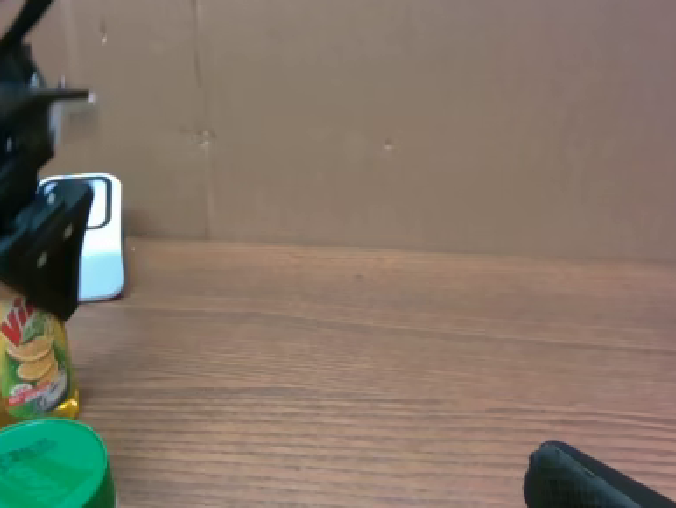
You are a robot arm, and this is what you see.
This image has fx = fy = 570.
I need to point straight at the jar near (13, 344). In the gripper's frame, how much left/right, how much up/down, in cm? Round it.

left by 14cm, then down by 11cm

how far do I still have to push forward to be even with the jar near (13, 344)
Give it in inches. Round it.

about 8in

